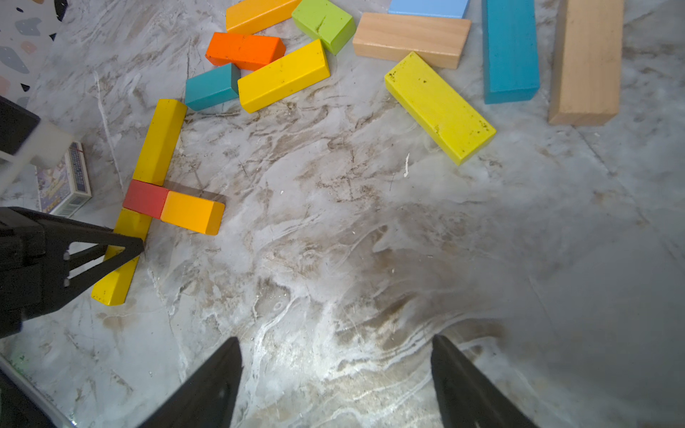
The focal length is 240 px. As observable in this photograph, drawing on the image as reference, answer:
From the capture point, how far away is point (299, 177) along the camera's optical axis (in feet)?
0.71

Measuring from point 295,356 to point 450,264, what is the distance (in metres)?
0.13

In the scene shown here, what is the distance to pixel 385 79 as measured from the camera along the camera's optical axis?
0.639ft

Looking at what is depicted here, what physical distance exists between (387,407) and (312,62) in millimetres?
262

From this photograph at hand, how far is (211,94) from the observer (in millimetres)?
248

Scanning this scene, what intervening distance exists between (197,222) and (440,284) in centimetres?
21.2

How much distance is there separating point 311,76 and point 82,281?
9.97 inches

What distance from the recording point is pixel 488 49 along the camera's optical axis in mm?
174

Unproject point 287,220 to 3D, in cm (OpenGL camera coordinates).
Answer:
(-4.4, -0.6, -21.2)

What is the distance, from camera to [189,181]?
25.5 centimetres

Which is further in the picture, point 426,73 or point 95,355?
point 95,355

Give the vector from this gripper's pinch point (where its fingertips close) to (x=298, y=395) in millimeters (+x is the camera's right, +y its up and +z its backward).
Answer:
(-30, -78, -87)

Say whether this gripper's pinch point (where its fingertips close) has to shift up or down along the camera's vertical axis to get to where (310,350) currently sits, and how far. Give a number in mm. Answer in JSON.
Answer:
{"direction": "down", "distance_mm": 48}

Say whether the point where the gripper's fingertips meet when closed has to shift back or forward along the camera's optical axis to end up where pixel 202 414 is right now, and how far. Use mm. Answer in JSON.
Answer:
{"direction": "back", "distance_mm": 26}

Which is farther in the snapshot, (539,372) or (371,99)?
(371,99)

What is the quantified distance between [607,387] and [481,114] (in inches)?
6.75

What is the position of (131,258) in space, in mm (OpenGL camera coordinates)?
(-205, -42, -238)

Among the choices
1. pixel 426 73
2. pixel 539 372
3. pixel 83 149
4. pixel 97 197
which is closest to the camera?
pixel 539 372

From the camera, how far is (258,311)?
204 millimetres

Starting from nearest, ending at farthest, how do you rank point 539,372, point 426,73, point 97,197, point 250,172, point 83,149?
1. point 539,372
2. point 426,73
3. point 250,172
4. point 97,197
5. point 83,149

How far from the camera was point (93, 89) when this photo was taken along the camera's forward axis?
1.121 feet

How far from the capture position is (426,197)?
0.593ft

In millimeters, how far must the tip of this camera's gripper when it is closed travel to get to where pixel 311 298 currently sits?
101

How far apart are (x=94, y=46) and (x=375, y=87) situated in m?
0.45

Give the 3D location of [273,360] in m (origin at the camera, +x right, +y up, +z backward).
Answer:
(-0.051, -0.110, -0.193)

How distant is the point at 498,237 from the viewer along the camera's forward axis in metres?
0.16

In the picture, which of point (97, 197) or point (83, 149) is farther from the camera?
point (83, 149)
